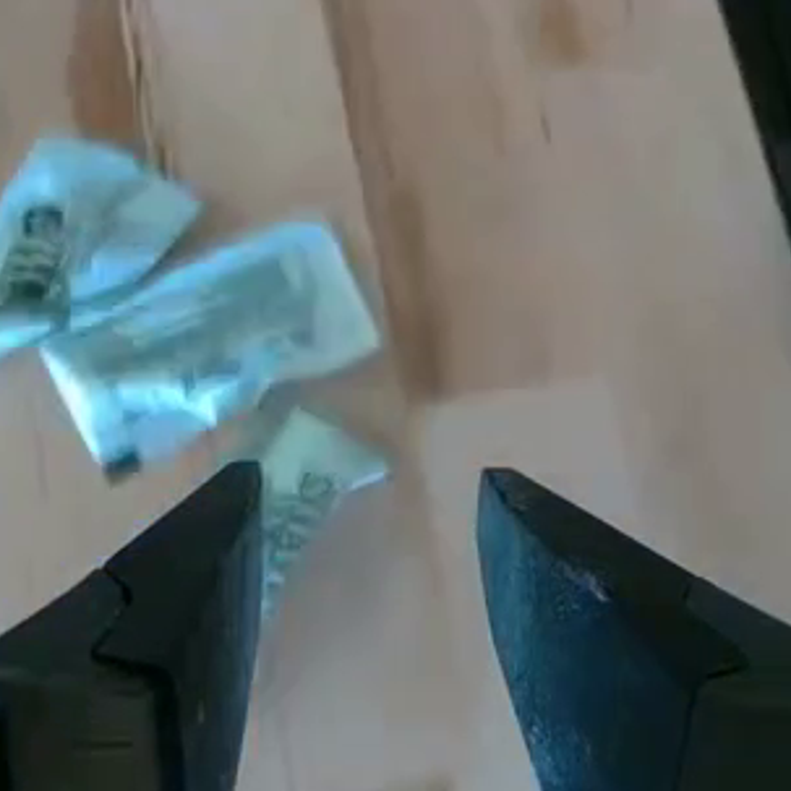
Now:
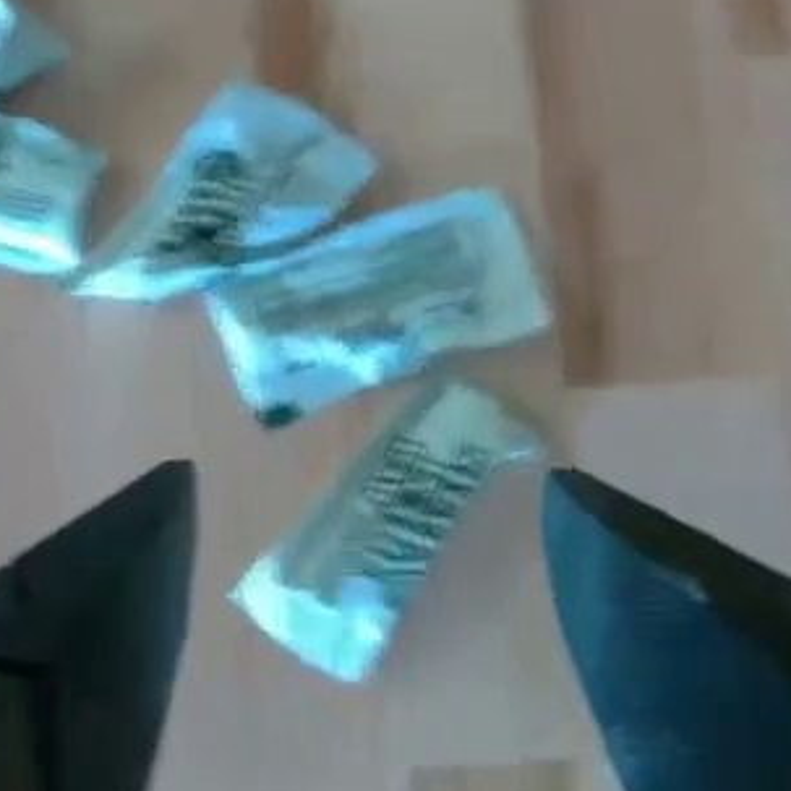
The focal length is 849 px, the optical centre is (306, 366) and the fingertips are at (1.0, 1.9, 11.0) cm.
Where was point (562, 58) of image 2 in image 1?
[374, 85]
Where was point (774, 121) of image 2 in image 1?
[578, 130]
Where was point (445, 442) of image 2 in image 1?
[290, 475]
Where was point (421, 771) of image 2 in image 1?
out of view
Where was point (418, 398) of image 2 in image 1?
[261, 433]
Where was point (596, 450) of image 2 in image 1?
[441, 465]
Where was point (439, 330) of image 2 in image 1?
[275, 363]
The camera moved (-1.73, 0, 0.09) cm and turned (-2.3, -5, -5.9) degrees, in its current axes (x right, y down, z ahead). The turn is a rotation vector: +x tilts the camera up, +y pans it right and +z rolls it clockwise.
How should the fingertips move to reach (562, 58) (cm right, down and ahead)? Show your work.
Match in image 1: (374, 85)
Lens distortion: small
Without the rotation = (374, 85) rotated by (2.3, 5, 5.9) degrees = (482, 56)
Parallax in x = 482 - 562 = -80 px
Pixels from centre = 482 - 306 = 176 px
Depth = (focal length · move right - pixels from centre · move ahead) / parallax = (849 · (-1.73) - 176 · 0.09) / (-80) = (-1468.77 - 15.84) / (-80) = -1484.61 / (-80) = 18.6 cm
Right of the camera = (x - centre x) · depth / focal length = (562 - 306) · 18.6 / 849 = 5.6 cm
Down from the camera = (y - centre y) · depth / focal length = (58 - 366) · 18.6 / 849 = -6.7 cm
Offset = (right, down, depth) - fingertips = (5.6, -6.7, 18.6) - (1.0, 1.9, 11.0) = (4.6, -8.6, 7.6) cm
If I closed now, would that point be between the fingertips? no
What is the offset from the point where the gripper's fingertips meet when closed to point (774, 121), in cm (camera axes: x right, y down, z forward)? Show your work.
Match in image 1: (578, 130)
Lens distortion: small
Without the rotation = (578, 130) rotated by (2.3, 5, 5.9) degrees = (692, 119)
Parallax in x = 692 - 774 = -82 px
Pixels from centre = 692 - 306 = 386 px
Depth = (focal length · move right - pixels from centre · move ahead) / parallax = (849 · (-1.73) - 386 · 0.09) / (-82) = (-1468.77 - 34.74) / (-82) = -1503.51 / (-82) = 18.3 cm
Right of the camera = (x - centre x) · depth / focal length = (774 - 306) · 18.3 / 849 = 10.1 cm
Down from the camera = (y - centre y) · depth / focal length = (121 - 366) · 18.3 / 849 = -5.3 cm
Offset = (right, down, depth) - fingertips = (10.1, -5.3, 18.3) - (1.0, 1.9, 11.0) = (9.1, -7.2, 7.3) cm
If I closed now, would that point be between the fingertips? no
